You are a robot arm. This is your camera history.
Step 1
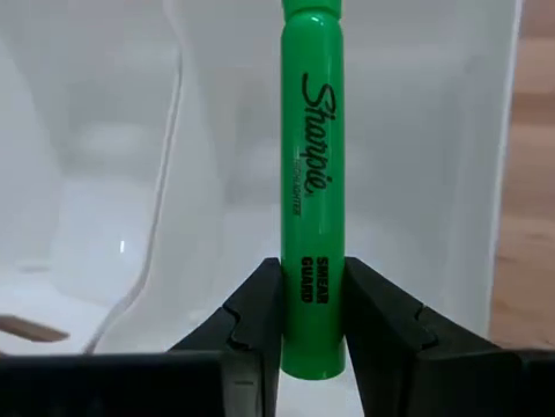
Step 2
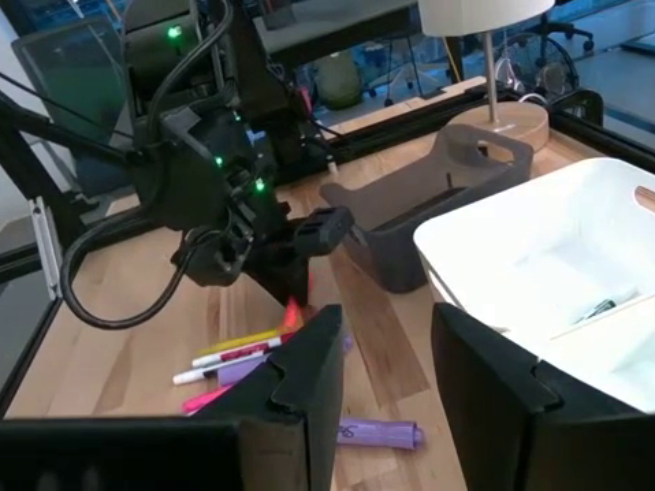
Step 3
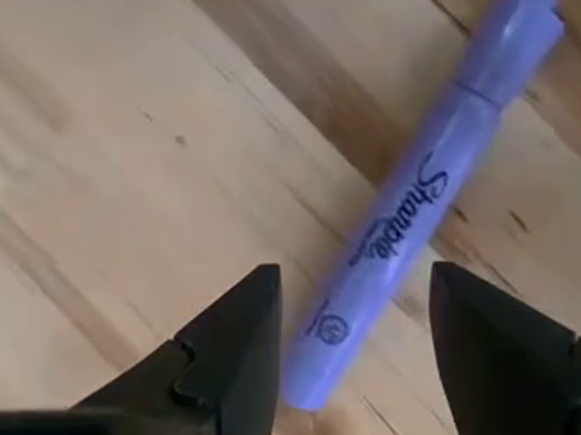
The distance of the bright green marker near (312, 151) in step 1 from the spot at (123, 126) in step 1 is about 20.0 centimetres.
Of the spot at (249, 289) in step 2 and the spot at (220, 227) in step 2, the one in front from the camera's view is the spot at (220, 227) in step 2.
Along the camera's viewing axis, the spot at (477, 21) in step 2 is 47.6 centimetres out.
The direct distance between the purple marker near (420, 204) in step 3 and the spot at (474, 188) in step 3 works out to 2.1 centimetres.
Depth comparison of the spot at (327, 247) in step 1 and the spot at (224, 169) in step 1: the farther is the spot at (224, 169) in step 1.
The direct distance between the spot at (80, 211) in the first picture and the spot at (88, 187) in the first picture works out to 1.8 centimetres.
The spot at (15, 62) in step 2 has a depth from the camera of 276.8 centimetres.
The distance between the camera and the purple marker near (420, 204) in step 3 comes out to 14.1 centimetres.
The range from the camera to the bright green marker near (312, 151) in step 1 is 9.9 centimetres.
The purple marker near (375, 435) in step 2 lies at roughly 30.8 centimetres from the camera.
